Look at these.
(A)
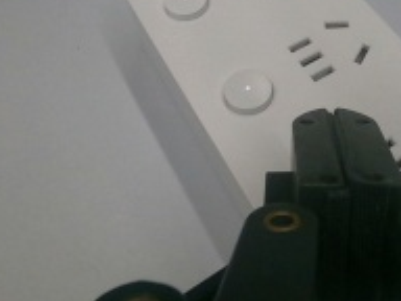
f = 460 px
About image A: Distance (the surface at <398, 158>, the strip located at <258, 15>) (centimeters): 6.4
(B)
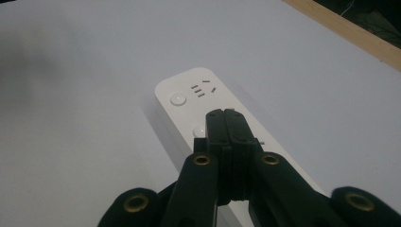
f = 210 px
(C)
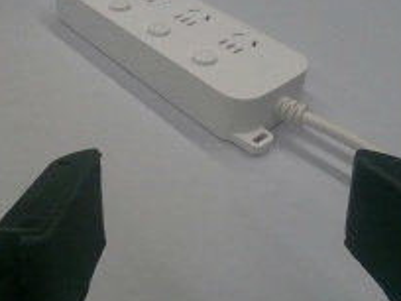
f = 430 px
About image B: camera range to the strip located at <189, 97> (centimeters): 20.1
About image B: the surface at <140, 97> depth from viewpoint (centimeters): 23.9
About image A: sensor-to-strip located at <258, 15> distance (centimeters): 14.5
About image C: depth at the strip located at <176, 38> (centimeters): 26.4
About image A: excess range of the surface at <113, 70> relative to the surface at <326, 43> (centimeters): 5.0
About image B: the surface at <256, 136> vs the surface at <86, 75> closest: surface at <256, 136>
